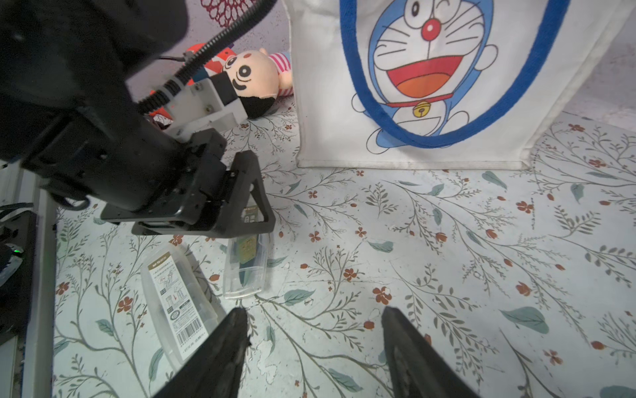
To get the peach-faced plush doll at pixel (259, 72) over to the canvas bag at pixel (467, 73), would it have to move closer to the camera or farther from the camera?
Answer:
closer
Is the peach-faced plush doll to the left or right of the canvas bag at pixel (467, 73) in the image?
Answer:
left
